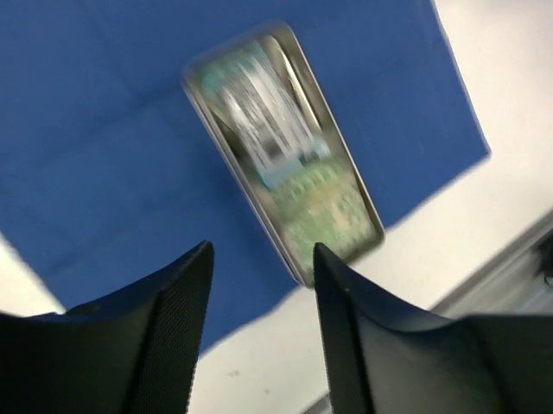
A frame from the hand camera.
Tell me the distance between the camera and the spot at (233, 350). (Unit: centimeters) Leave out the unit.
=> 30.1
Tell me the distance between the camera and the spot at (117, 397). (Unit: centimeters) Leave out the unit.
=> 6.7
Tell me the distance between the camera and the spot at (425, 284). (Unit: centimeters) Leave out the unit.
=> 36.0
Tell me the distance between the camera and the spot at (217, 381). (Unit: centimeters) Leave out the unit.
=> 30.1
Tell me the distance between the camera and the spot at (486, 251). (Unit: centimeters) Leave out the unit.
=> 38.2
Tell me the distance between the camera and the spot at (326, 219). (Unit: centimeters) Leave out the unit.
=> 27.3
